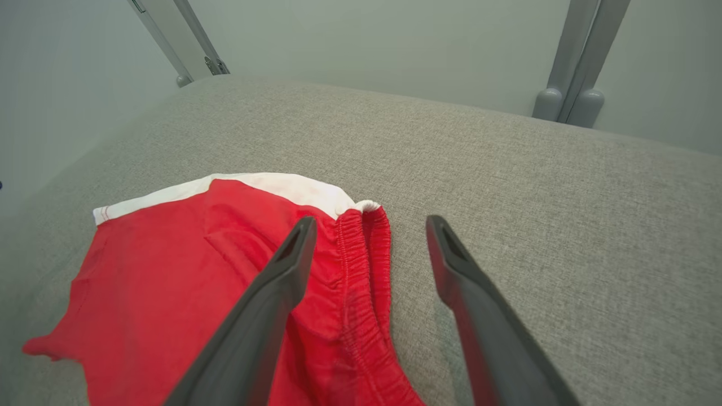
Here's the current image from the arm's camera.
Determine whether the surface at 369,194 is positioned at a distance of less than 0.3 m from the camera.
Yes
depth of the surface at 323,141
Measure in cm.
27.0 cm
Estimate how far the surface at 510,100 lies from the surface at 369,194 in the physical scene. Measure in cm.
42.4 cm
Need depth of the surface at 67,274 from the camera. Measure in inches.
8.9 in
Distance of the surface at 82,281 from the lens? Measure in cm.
21.3 cm
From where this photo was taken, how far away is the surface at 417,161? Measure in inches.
8.9 in
